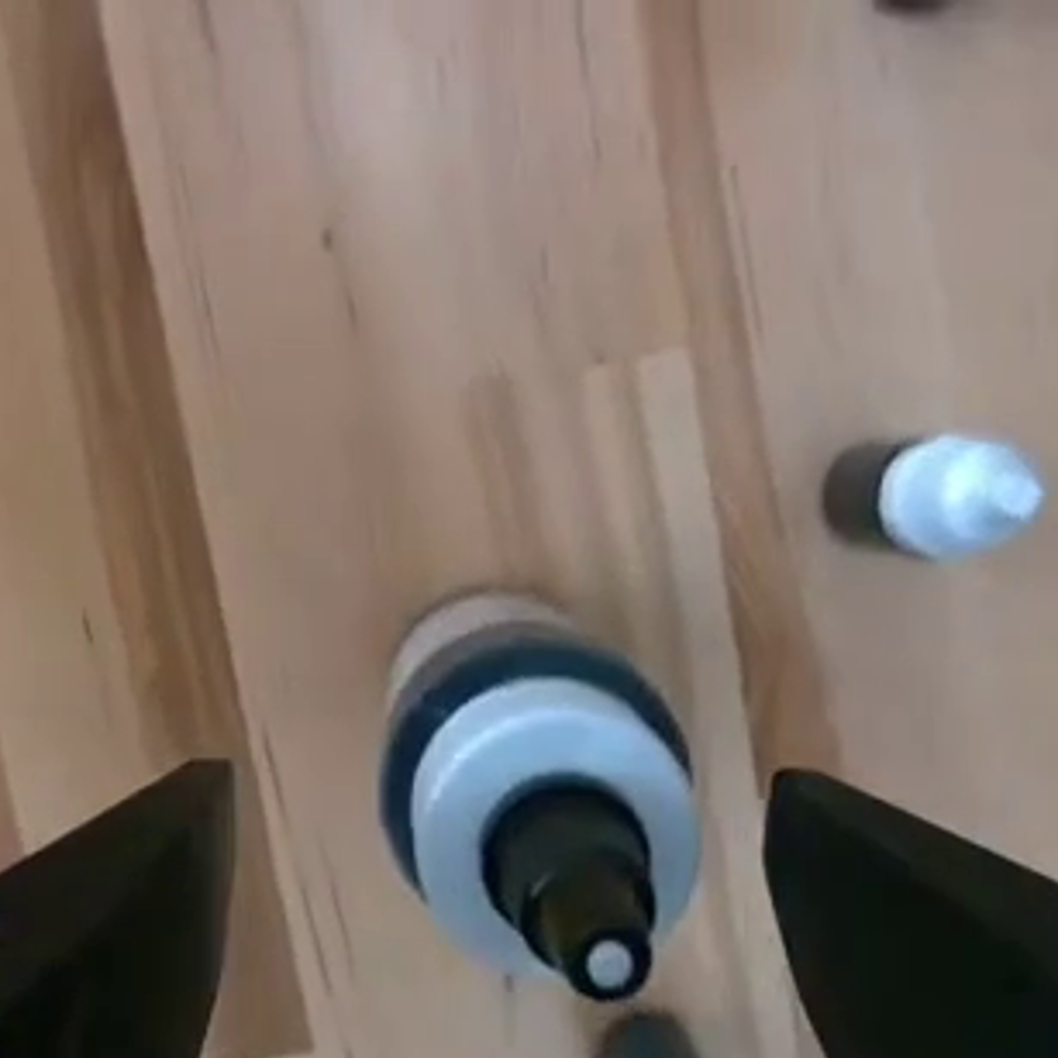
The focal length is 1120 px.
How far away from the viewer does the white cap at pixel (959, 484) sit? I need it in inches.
6.2

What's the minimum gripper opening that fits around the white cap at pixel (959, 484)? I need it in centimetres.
2.2

